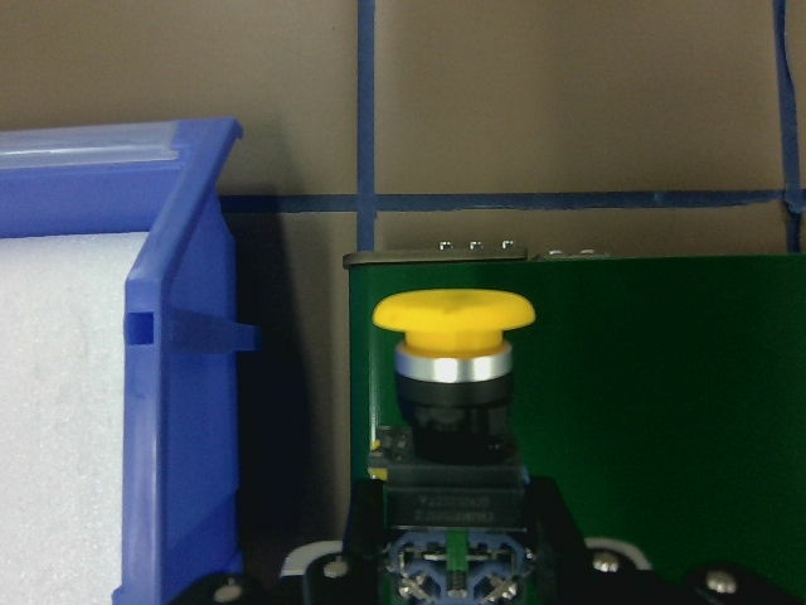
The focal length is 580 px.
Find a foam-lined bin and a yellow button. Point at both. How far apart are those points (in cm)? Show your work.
Foam-lined bin: pixel (141, 179), depth ≈ 26.5 cm
Yellow button: pixel (443, 322), depth ≈ 14.1 cm
Gap across the image ≈ 14.3 cm
Depth gap = 26.5 − 14.1 = 12.4 cm
Total distance = √(gap across the image² + depth gap²) = √(14.3² + 12.4²) = 18.9 cm
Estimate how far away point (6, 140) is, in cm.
27.3
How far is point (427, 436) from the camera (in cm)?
14.5
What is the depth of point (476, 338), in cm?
14.5
